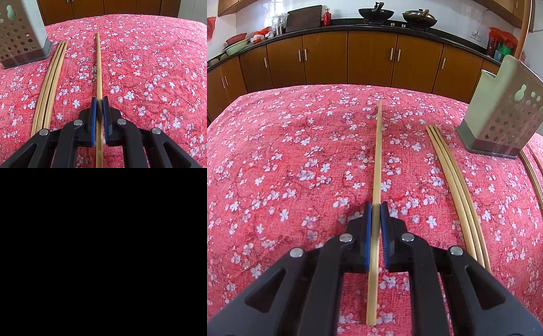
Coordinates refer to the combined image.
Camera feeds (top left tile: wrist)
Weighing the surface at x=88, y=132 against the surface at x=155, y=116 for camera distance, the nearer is the surface at x=88, y=132.
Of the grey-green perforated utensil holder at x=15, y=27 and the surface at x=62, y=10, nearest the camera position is the grey-green perforated utensil holder at x=15, y=27.
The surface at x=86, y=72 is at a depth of 16 cm.
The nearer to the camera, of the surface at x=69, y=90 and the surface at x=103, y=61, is the surface at x=69, y=90.
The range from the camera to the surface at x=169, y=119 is 11 cm.
